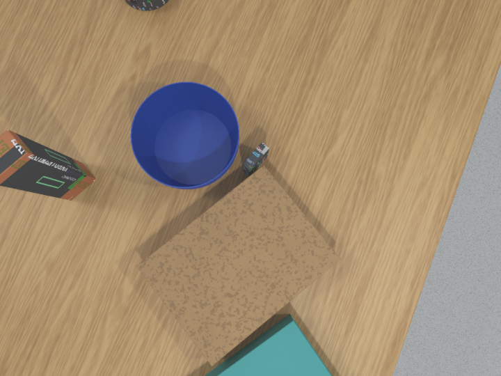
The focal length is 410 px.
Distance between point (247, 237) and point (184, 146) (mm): 165 millimetres
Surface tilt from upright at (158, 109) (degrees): 11°
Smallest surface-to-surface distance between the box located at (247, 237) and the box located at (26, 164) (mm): 140 millimetres
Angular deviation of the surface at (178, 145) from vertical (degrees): 90°
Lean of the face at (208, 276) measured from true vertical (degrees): 90°
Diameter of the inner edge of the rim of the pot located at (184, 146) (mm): 137 millimetres
